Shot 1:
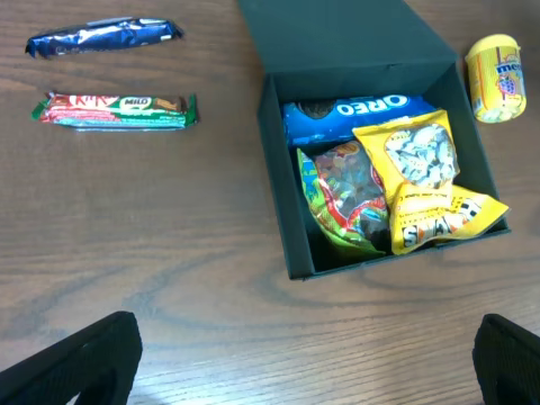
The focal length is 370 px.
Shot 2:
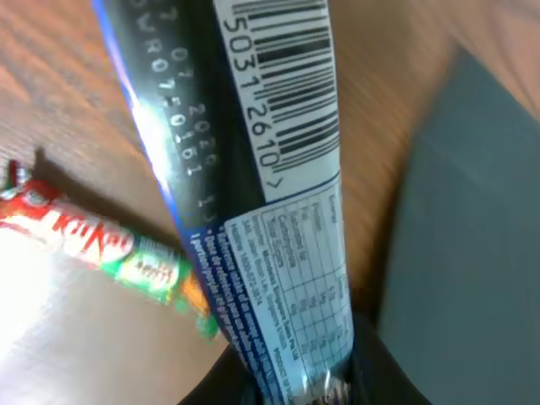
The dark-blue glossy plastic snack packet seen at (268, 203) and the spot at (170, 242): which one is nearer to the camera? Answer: the dark-blue glossy plastic snack packet seen at (268, 203)
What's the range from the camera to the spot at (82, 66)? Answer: 200 millimetres
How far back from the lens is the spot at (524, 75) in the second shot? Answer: 287 millimetres
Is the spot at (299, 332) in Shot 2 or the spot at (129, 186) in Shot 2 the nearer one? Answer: the spot at (299, 332) in Shot 2
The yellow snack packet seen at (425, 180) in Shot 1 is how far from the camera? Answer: 340 millimetres
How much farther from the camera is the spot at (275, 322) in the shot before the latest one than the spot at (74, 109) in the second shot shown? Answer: 149 millimetres
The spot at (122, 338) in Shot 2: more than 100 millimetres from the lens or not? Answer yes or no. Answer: yes
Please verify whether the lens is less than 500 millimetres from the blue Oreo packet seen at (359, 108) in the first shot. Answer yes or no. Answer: yes
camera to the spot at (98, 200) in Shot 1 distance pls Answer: 356 millimetres
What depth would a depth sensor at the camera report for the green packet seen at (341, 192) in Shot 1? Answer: 353 millimetres
